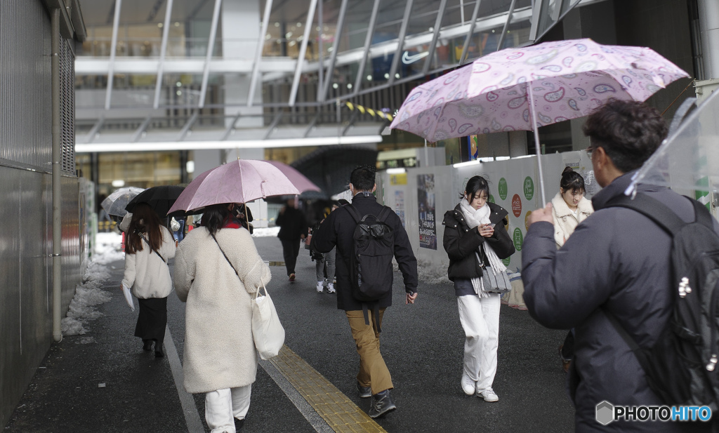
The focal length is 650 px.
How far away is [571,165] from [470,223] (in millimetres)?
4288

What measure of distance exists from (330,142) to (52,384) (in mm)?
27758

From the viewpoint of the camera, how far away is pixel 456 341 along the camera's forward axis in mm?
7016

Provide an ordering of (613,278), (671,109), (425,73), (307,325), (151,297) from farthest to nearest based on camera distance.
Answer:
(425,73)
(671,109)
(307,325)
(151,297)
(613,278)

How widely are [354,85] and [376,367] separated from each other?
21.5 metres

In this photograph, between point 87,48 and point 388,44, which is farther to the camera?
point 87,48

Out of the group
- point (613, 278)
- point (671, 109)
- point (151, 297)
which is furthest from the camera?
point (671, 109)

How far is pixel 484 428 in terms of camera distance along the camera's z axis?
14.4ft

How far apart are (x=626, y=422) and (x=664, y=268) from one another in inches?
18.9

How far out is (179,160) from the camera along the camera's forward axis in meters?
33.8

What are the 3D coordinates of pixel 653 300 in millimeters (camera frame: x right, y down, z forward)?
(872, 248, 1942)

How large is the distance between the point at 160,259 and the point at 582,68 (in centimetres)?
506

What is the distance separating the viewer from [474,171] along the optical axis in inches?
467

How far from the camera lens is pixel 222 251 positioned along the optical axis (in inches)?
162

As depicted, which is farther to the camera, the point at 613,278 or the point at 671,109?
the point at 671,109

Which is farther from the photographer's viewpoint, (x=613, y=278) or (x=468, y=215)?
(x=468, y=215)

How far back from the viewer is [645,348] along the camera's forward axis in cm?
195

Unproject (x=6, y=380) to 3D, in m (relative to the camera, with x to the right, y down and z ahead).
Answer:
(-2.56, 1.19, 4.75)

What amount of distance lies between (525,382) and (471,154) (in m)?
10.8

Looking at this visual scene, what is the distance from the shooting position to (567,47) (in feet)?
11.3

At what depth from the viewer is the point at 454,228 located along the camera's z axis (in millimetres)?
5062

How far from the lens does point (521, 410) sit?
4.70 meters

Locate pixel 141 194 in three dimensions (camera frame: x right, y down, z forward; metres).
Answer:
(-2.33, -0.23, 7.00)
